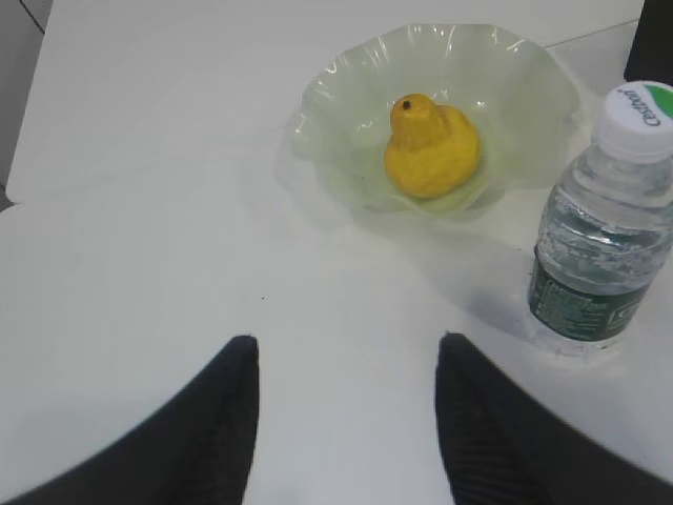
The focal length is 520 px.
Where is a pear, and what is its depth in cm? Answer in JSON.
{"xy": [430, 147], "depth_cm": 37.6}
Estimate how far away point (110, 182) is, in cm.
51.1
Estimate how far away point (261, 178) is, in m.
0.474
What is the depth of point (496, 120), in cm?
45.4
